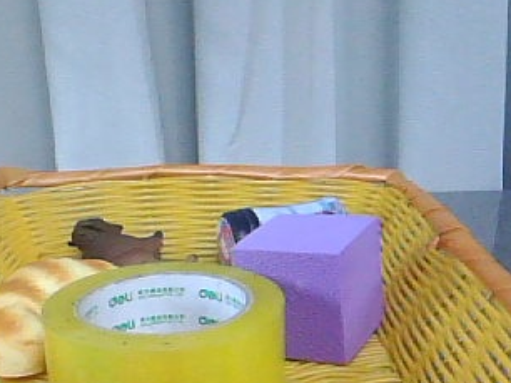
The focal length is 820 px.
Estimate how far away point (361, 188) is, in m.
0.57
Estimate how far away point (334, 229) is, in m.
0.42
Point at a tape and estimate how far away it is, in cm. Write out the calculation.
Pixel: (176, 342)
Edges: (45, 344), (284, 344)
Span in the image = 284 - 45 = 239 px
Actual span: about 10.2 cm
Depth = focal length * actual span / span in the image = 820 * 10.2 / 239 = 35.0 cm
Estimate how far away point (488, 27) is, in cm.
69.3
